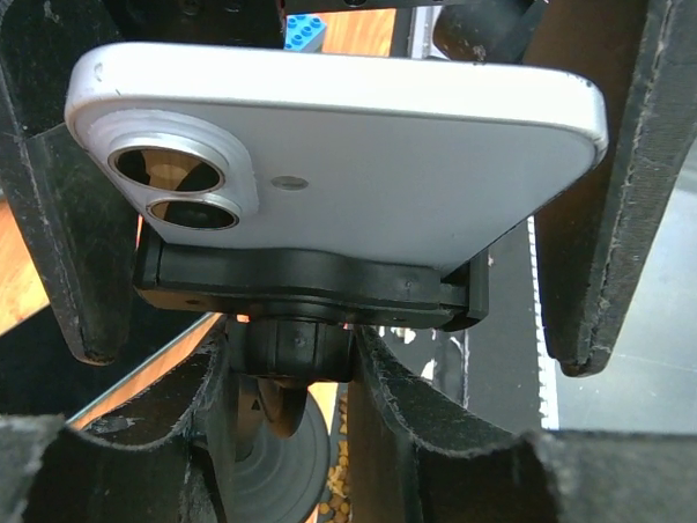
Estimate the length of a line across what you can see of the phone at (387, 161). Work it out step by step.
Physical size ≈ 6.7 cm
Edges: (77, 141), (580, 174)
Size in the image = √((580 − 77)² + (174 − 141)²) = 504 px
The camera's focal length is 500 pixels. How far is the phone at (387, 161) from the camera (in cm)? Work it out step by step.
Distance from the camera = focal length × physical size ÷ size in the image = 500 × 6.7 ÷ 504 = 6.6 cm
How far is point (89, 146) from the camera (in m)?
0.066
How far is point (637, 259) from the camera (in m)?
0.080
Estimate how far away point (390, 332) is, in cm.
35.2
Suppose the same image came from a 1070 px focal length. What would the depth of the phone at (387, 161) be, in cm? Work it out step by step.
Distance from the camera = focal length × physical size ÷ size in the image = 1070 × 6.7 ÷ 504 = 14.2 cm
